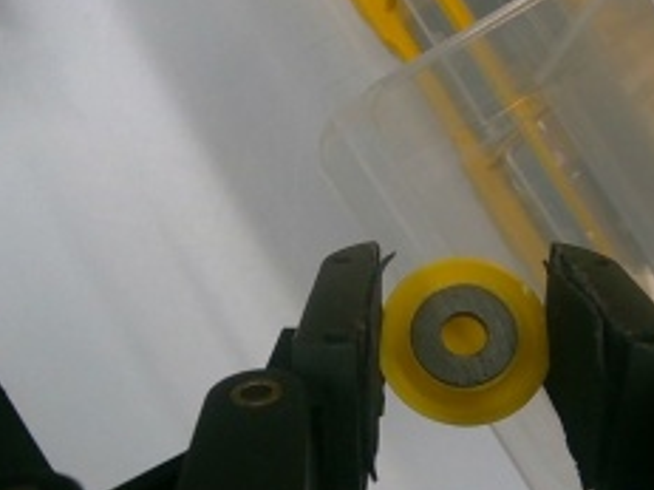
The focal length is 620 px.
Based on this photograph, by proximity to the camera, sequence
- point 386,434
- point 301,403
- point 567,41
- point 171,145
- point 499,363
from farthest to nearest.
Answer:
1. point 171,145
2. point 386,434
3. point 567,41
4. point 499,363
5. point 301,403

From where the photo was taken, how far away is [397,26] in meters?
0.402

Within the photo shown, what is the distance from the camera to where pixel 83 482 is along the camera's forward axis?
0.401 m

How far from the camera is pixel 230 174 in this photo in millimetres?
423

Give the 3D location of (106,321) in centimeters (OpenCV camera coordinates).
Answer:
(-13.9, 5.0, 41.4)

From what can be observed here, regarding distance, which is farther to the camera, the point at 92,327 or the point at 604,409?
the point at 92,327

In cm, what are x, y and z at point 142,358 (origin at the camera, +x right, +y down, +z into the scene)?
(-11.6, 7.3, 41.0)

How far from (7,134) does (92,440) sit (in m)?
0.205

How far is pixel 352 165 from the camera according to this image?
0.412 feet

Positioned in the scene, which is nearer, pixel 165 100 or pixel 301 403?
pixel 301 403

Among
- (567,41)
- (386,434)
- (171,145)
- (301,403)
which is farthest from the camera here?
(171,145)

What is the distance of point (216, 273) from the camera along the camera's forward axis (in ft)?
1.363

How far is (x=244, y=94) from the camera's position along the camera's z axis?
430 millimetres

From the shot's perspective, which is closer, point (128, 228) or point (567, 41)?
point (567, 41)

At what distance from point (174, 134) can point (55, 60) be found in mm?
91

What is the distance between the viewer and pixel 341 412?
0.252 feet

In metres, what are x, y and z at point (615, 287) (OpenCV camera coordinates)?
(0.043, 0.006, 0.086)

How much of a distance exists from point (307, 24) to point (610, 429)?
403 mm

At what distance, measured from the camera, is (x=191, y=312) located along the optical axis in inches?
16.25

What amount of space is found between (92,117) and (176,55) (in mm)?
69

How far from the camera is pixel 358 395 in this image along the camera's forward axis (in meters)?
0.077

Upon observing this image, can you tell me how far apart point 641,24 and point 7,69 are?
41.6 centimetres

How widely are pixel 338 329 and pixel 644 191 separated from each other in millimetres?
138
